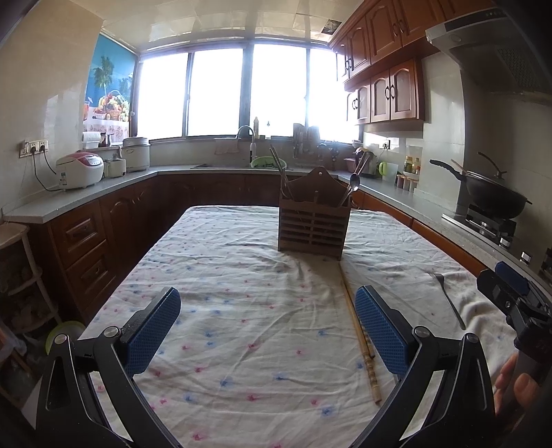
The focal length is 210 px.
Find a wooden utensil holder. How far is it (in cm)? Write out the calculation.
Position in the image: (313, 226)
Edges: (308, 252), (320, 166)
Apparent span = sqrt((320 - 308)**2 + (252 - 166)**2) = 87 px
Actual span ~ 19.4 cm
Depth = focal length * actual span / apparent span = 210 * 19.4 / 87 = 46.8 cm
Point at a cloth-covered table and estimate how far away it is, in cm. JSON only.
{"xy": [242, 310], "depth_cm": 28.6}
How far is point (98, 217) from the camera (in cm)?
85.5
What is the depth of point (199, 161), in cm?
203.0
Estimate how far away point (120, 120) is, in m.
1.713
